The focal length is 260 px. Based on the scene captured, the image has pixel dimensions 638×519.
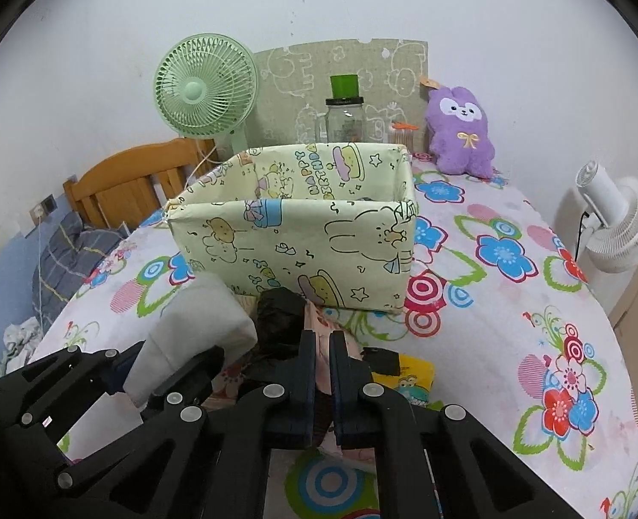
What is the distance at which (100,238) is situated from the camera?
0.742 meters

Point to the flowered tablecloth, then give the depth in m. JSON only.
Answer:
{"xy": [493, 321], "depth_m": 0.180}

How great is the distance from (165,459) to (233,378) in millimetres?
121

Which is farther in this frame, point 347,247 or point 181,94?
point 181,94

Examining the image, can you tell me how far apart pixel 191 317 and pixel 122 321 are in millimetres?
191

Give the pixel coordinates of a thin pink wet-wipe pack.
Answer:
[318, 321]

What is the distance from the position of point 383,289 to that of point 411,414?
0.408 ft

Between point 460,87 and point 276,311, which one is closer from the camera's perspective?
point 276,311

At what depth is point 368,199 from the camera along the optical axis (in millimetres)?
287

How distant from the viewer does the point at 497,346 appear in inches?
6.33

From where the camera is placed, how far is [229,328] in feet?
0.403

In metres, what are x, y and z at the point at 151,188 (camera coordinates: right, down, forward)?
(-0.577, -0.252, 0.755)

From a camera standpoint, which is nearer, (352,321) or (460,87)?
(352,321)

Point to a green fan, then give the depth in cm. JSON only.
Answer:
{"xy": [205, 94], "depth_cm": 35.6}

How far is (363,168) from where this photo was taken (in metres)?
0.275

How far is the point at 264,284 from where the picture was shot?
216 mm

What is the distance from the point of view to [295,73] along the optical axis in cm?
50.3

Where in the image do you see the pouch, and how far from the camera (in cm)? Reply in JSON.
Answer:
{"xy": [203, 317], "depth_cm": 12.3}

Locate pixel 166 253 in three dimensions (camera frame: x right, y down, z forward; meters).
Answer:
(-0.211, -0.011, 0.323)

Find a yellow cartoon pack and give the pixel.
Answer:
[412, 377]

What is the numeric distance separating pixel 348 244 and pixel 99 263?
92.0 cm

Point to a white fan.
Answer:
(612, 222)

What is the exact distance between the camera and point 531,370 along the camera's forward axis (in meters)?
0.137
